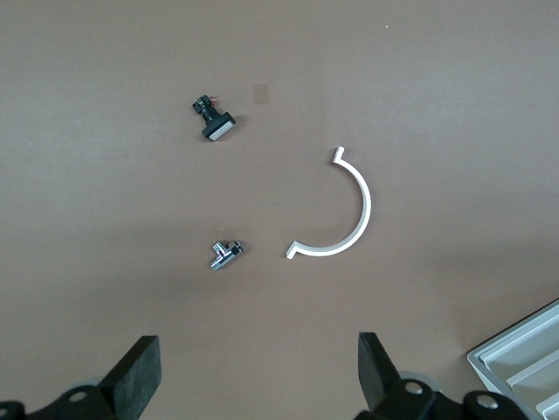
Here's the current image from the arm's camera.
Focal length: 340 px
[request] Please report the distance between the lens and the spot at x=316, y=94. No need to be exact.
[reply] about 524 millimeters
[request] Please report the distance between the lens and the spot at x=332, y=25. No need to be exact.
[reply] about 508 millimeters
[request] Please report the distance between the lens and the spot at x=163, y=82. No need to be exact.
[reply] about 523 millimeters
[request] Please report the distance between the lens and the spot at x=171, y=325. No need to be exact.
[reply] about 585 millimeters
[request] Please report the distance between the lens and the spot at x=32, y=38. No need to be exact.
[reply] about 515 millimeters
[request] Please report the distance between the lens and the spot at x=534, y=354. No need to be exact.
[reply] about 529 millimeters
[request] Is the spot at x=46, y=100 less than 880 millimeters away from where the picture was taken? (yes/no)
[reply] yes
